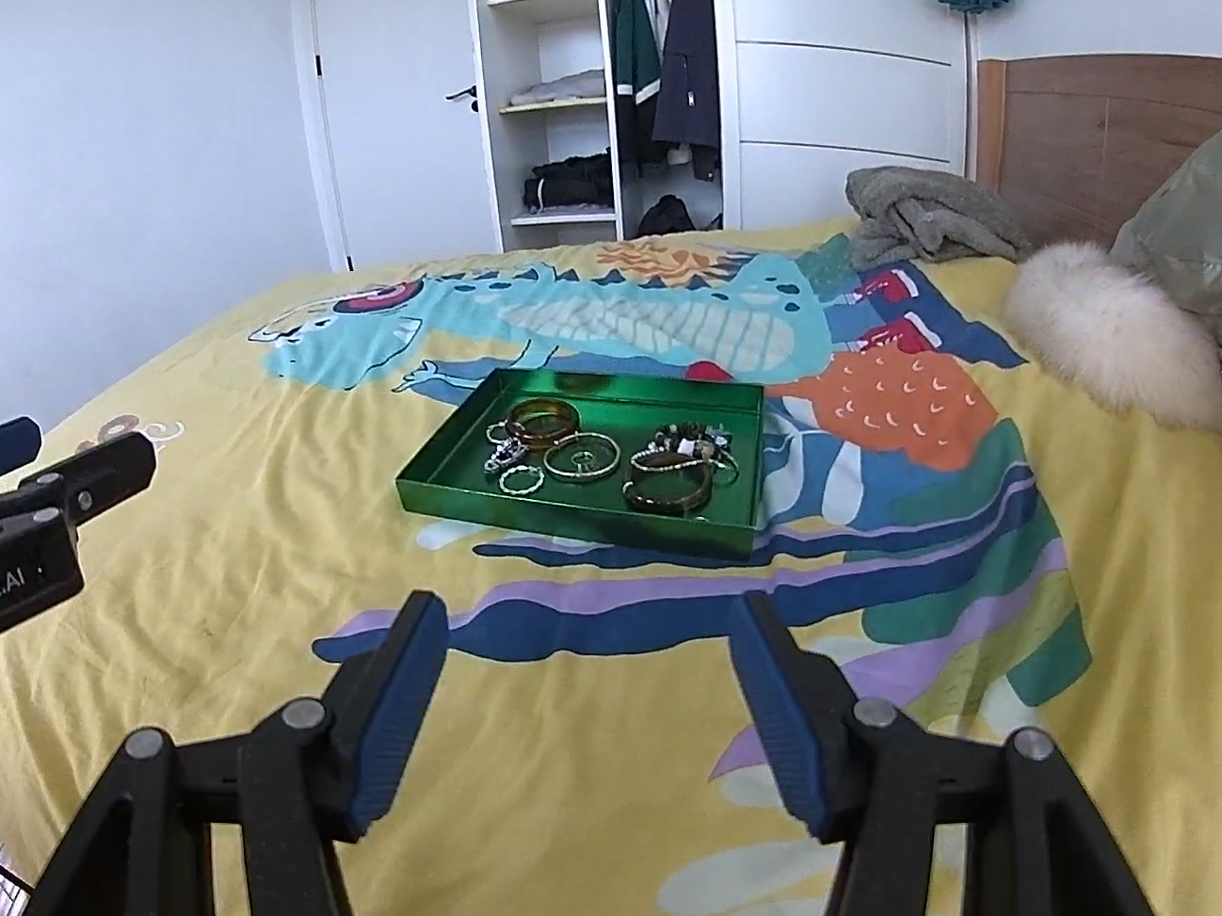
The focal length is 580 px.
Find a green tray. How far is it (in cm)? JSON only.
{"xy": [635, 400], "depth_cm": 61.2}
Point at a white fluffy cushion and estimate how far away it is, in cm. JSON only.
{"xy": [1075, 311], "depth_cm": 37.2}
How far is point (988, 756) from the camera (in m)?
0.063
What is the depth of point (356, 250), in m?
2.501
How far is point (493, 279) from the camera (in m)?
1.071
